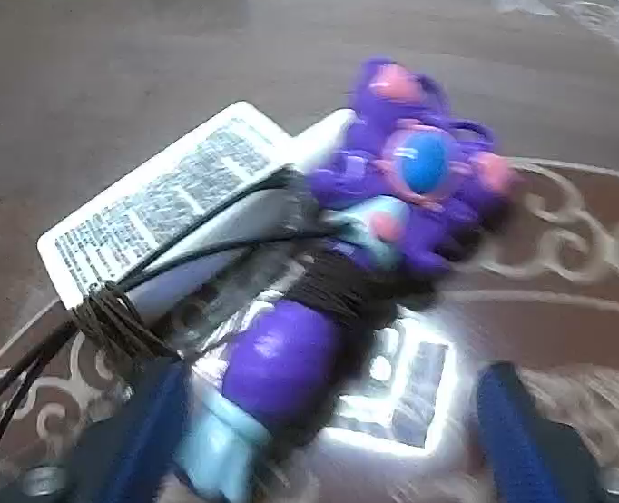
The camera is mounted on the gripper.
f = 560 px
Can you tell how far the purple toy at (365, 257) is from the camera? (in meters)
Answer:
0.136 meters
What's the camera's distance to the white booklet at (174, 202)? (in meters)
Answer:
0.165 meters
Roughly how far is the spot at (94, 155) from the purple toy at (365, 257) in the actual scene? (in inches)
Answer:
5.1 inches
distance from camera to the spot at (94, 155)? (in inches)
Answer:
8.2 inches
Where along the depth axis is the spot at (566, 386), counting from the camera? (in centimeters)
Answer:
13.1 centimeters
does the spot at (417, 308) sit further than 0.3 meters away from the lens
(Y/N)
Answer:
N
